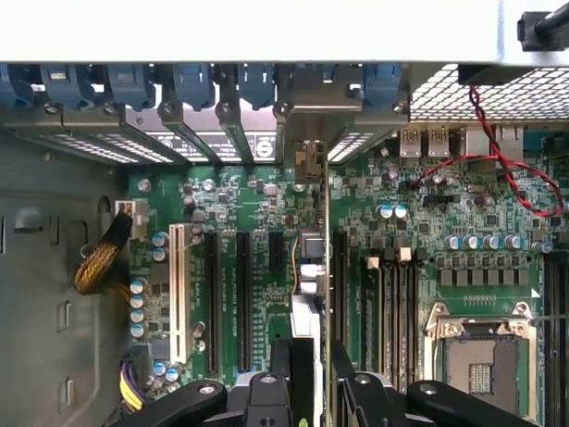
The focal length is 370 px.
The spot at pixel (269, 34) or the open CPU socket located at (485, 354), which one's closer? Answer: the spot at pixel (269, 34)
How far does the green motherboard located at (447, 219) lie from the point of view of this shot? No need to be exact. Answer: 24 centimeters
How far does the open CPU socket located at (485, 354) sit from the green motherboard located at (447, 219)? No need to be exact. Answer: 9 centimeters
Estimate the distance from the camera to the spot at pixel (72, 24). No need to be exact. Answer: 8 centimeters
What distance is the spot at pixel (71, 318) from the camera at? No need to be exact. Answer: 18 centimeters
